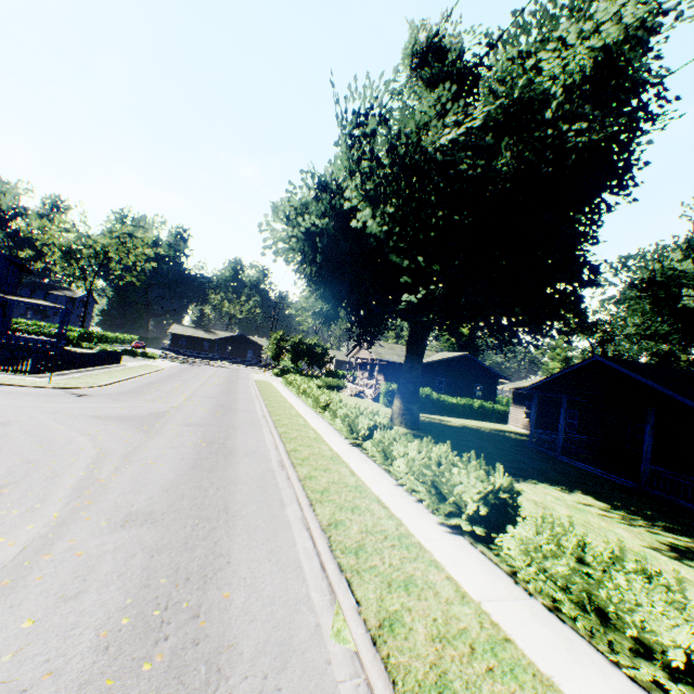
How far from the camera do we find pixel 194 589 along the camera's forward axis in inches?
186

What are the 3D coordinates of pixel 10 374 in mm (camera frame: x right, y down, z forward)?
(-17511, 1438, 18047)

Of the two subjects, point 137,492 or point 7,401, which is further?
point 7,401

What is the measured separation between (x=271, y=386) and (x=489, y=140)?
27.5 m

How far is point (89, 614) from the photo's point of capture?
4035mm

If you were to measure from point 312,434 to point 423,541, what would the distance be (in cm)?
886

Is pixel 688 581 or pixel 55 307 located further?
pixel 55 307

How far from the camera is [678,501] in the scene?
43.6ft

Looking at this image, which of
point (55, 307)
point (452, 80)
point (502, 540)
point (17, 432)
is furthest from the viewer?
point (55, 307)

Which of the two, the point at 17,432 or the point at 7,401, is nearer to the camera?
the point at 17,432

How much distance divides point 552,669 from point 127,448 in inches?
412

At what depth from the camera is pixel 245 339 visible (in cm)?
7844

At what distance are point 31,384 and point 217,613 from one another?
1794 centimetres

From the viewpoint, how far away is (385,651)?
4059 mm

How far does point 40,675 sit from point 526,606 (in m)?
6.09

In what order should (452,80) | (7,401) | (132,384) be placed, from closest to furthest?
(7,401) → (452,80) → (132,384)

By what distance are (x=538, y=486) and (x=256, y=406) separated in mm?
15301

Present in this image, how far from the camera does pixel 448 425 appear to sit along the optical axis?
1047 inches

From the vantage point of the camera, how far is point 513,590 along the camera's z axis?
573 cm

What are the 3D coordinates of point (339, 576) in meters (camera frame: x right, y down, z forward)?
(-0.11, 3.54, 5.35)

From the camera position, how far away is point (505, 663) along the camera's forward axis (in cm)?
417

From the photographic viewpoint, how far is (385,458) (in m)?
12.2

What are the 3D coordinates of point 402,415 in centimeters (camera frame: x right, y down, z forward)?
(355, 438, 2206)
